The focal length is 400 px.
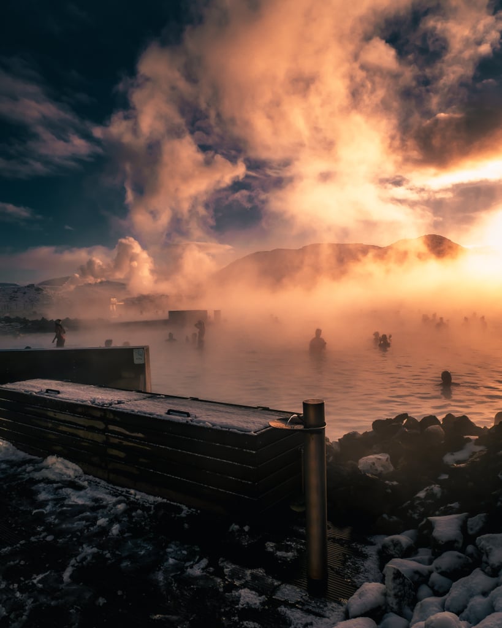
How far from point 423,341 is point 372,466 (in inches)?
1306

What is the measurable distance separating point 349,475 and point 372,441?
190 cm

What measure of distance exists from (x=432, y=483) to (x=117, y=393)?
4726mm

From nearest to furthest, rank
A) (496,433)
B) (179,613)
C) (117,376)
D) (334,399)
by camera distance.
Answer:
(179,613), (496,433), (117,376), (334,399)

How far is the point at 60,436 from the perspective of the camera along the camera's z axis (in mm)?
6133

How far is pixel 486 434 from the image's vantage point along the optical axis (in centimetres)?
582

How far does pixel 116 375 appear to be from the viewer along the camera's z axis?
31.4ft

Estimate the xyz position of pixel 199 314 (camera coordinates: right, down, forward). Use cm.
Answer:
(-728, 4, 5691)

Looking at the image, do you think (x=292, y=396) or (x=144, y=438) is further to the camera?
(x=292, y=396)

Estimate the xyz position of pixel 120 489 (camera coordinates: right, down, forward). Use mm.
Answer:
(-1733, 2323, 5340)

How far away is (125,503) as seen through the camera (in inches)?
194

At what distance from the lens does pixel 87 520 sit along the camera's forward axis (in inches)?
180

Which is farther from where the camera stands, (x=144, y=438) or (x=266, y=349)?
(x=266, y=349)

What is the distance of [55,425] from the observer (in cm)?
623

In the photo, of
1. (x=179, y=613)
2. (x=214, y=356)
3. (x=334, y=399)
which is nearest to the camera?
(x=179, y=613)

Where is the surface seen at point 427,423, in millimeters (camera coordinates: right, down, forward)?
(3100, 1921, 7062)

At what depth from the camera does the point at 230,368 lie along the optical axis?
21.9 metres

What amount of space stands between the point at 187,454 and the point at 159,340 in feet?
118

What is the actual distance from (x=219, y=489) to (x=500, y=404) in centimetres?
1145

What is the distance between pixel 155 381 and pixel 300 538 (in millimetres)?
14026

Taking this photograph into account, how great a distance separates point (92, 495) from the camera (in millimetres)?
5219

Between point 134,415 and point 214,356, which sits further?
point 214,356

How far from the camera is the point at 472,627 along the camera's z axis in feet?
7.98
